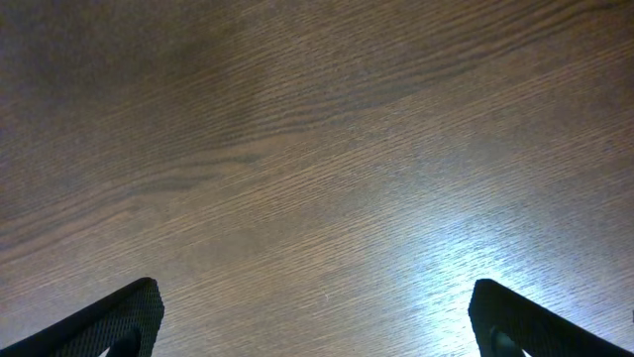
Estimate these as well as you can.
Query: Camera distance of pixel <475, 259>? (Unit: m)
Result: Around 0.242 m
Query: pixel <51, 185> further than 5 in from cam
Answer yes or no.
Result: Yes
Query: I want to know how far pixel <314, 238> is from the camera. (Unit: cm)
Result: Around 24.1 cm
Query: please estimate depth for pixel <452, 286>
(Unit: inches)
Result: Around 9.6 in
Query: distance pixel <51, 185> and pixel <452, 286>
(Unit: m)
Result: Around 0.313 m
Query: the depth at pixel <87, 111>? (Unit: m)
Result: Around 0.233 m
